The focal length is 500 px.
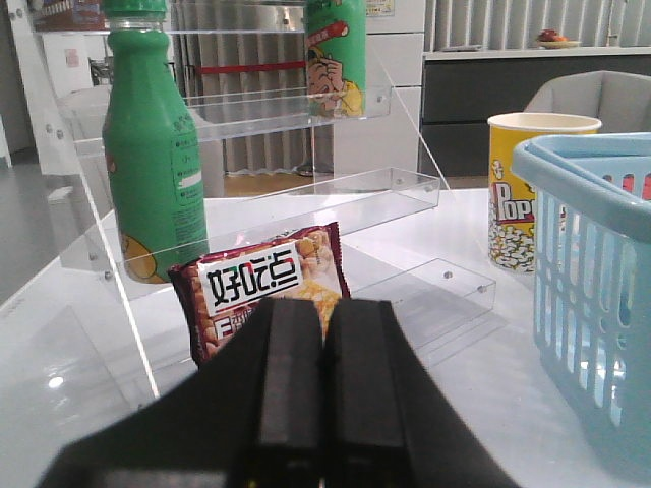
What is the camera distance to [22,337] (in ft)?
1.640

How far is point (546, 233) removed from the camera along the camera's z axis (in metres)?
0.391

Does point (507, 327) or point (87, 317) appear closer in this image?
point (507, 327)

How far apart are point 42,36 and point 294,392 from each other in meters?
0.470

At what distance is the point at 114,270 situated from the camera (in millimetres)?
337

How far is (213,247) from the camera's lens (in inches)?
15.06

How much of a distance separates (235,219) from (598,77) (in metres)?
1.365

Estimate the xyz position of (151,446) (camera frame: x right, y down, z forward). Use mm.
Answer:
(-22, 28, 62)

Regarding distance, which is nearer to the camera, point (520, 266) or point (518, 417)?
point (518, 417)

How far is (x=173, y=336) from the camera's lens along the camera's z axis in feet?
1.628

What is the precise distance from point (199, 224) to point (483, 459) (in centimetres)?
33.9

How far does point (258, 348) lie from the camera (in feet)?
0.299

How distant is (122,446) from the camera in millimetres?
61

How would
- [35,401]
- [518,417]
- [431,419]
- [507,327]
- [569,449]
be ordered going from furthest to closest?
[507,327] > [35,401] > [518,417] > [569,449] > [431,419]

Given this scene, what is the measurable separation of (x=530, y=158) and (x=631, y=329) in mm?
134

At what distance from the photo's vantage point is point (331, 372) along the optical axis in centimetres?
8.7

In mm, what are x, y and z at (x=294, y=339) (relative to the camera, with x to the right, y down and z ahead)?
(-6, 23, 96)

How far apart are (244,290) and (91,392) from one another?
17.4 cm

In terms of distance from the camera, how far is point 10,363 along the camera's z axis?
0.457 metres

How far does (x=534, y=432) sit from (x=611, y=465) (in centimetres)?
5.0

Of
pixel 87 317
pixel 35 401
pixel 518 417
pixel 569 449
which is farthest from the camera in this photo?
pixel 87 317

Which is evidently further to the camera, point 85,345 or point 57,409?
point 85,345

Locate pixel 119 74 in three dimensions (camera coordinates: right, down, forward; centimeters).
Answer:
(-14.0, -9.9, 33.9)
